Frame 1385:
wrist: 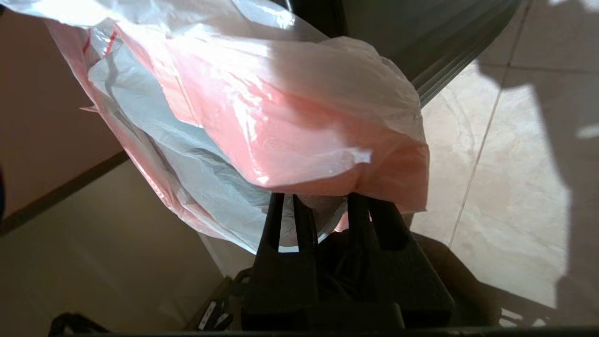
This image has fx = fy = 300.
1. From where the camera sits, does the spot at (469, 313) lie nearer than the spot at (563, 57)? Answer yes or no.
No.
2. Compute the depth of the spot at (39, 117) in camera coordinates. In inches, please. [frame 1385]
19
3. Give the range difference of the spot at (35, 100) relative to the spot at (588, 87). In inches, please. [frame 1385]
6
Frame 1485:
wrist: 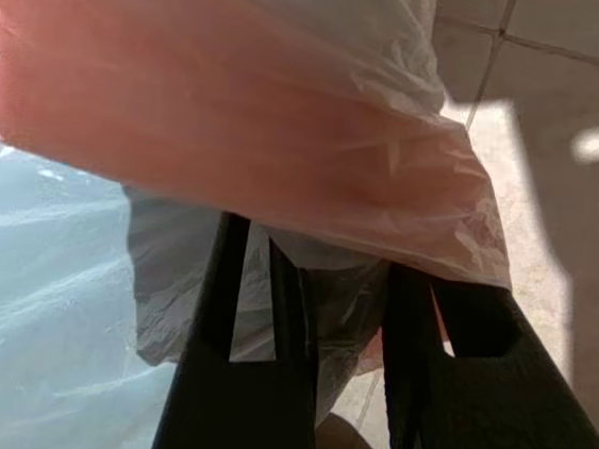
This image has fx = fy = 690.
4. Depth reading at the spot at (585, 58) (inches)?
13
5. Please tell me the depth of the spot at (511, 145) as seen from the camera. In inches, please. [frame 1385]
15
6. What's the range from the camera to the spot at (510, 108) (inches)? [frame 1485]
14
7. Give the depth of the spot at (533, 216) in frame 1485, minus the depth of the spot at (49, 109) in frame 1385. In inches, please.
-4
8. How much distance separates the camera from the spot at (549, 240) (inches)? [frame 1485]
16
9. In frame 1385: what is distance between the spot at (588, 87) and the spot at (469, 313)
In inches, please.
18
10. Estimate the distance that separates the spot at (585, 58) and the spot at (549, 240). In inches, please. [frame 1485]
4
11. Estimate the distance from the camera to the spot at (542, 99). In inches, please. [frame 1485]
14
